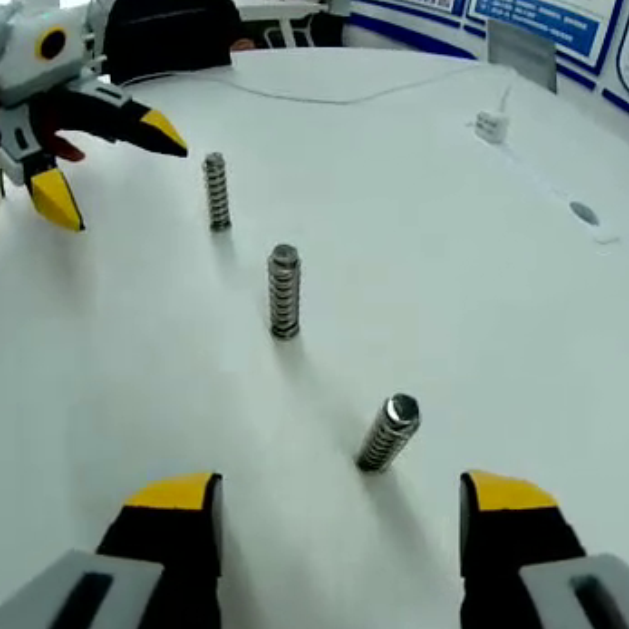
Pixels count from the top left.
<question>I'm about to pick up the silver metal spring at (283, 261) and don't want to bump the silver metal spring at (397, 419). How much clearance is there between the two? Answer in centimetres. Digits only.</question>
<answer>7.4</answer>
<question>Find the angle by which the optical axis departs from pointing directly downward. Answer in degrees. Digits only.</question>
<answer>39</answer>
